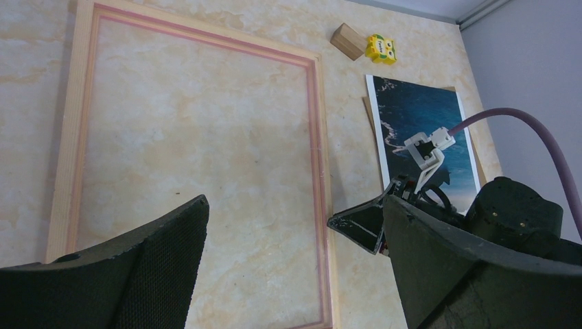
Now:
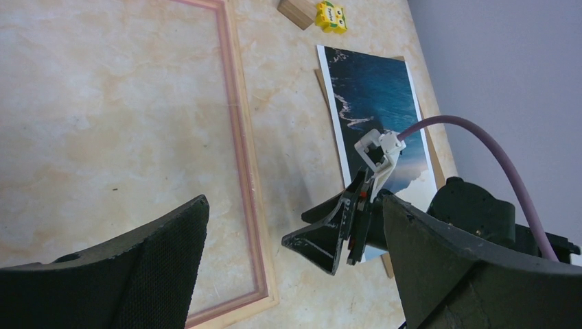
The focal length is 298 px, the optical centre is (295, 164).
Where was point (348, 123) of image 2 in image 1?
[394, 150]
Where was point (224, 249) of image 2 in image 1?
[266, 258]
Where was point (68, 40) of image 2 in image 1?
[155, 67]
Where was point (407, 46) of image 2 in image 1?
[458, 77]
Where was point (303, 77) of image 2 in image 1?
[350, 103]
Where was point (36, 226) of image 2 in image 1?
[114, 218]
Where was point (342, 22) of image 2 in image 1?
[391, 53]
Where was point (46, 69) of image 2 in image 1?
[136, 90]
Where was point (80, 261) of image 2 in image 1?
on the gripper
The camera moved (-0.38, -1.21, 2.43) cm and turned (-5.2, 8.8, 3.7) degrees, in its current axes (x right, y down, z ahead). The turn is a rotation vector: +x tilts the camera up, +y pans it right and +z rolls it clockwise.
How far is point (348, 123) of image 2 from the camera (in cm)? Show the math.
Match in image 1: (394, 150)
Lens distortion: small
Without the rotation = (394, 150) rotated by (5.2, -8.8, -3.7) degrees = (344, 119)
Parallax in x = 344 - 348 = -4 px, too small to triangulate
Estimated depth ≈ 54.9 cm
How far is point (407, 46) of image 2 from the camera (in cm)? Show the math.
Match in image 1: (458, 77)
Lens distortion: small
Without the rotation = (458, 77) rotated by (5.2, -8.8, -3.7) degrees = (400, 45)
Parallax in x = 400 - 407 = -7 px, too small to triangulate
Estimated depth ≈ 73.7 cm
